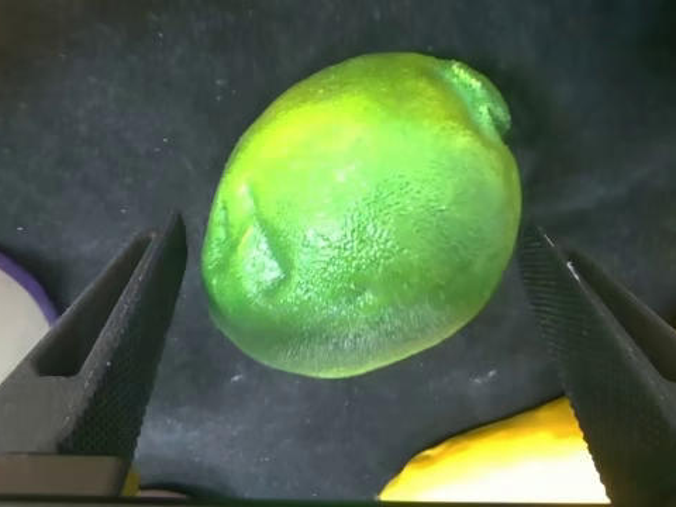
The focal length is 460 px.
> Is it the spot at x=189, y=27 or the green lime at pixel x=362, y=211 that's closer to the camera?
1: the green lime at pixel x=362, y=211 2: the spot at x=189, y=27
1
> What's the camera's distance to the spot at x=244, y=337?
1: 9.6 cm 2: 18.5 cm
1
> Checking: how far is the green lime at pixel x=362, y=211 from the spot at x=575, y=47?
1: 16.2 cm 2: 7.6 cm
2
